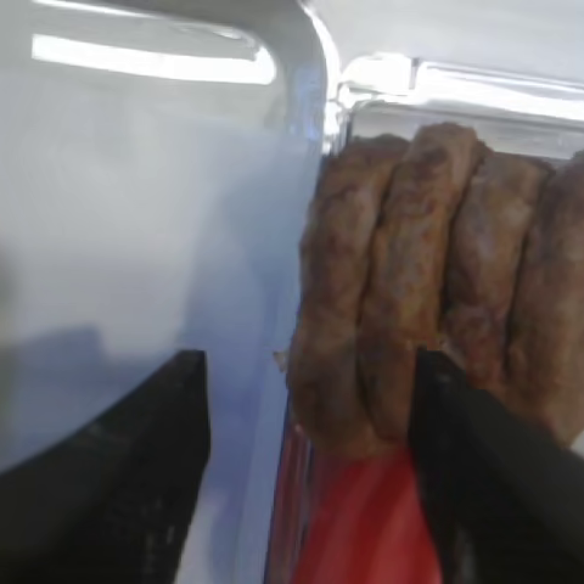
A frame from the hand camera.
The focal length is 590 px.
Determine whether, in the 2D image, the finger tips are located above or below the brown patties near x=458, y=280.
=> In the 2D image, the finger tips are below the brown patties near x=458, y=280.
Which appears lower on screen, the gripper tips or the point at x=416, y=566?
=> In the picture, the point at x=416, y=566 appears lower than the gripper tips.
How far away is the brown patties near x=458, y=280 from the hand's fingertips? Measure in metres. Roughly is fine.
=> That's about 0.05 m.
